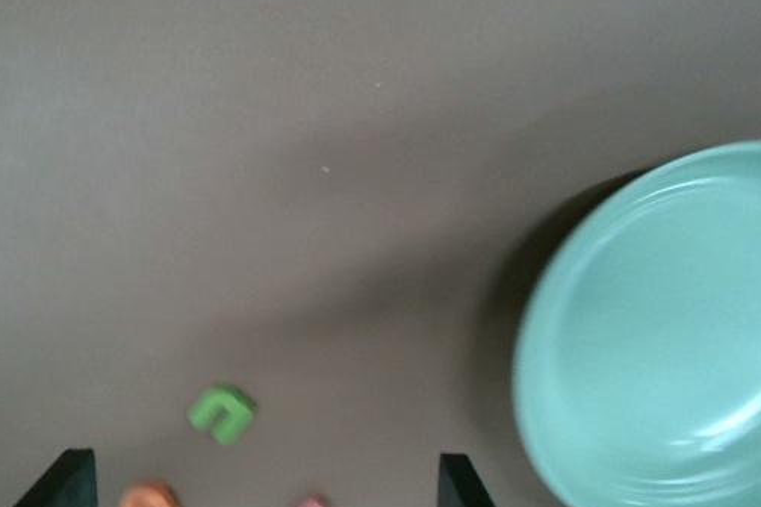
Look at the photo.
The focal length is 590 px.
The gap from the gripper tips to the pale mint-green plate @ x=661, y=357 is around 22 cm.
